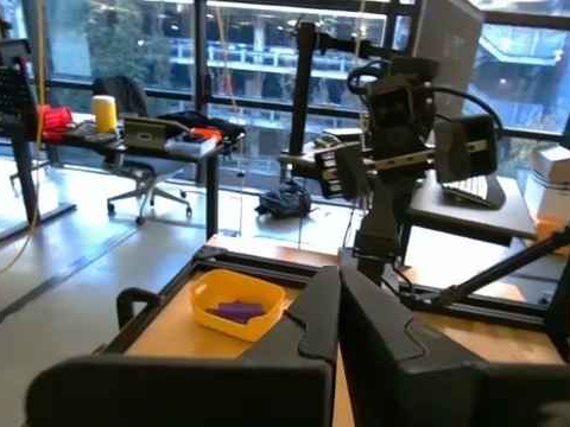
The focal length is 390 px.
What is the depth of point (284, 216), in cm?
326.7
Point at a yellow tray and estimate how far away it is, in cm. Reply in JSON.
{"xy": [206, 317], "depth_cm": 64.4}
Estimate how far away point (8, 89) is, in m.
2.02
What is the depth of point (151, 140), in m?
2.04
